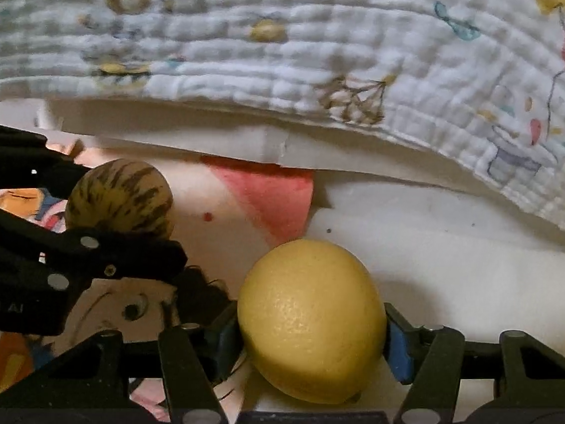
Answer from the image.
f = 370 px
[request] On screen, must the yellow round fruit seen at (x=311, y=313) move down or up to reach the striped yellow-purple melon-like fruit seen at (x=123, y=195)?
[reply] up
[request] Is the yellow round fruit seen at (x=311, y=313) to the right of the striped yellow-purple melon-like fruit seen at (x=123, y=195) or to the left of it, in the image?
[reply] right
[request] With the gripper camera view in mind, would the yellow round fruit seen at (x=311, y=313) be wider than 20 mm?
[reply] yep
